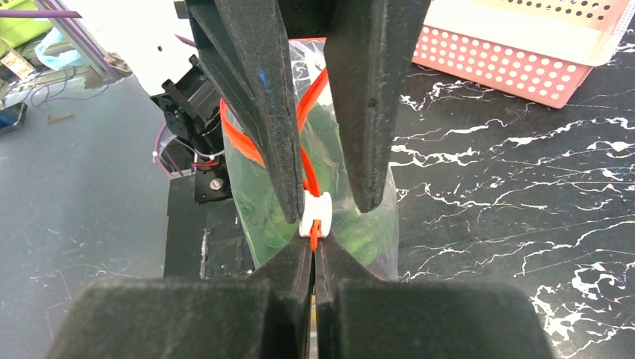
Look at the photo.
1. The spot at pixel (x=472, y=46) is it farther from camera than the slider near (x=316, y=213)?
yes
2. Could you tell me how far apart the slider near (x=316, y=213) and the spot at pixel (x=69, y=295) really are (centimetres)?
about 47.1 cm
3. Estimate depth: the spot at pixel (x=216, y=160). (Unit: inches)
about 19.2 in
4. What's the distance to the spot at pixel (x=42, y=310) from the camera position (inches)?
about 16.5 in
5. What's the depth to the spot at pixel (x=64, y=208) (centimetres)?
about 50.7 cm
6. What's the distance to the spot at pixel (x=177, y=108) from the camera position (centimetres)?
about 39.2 cm
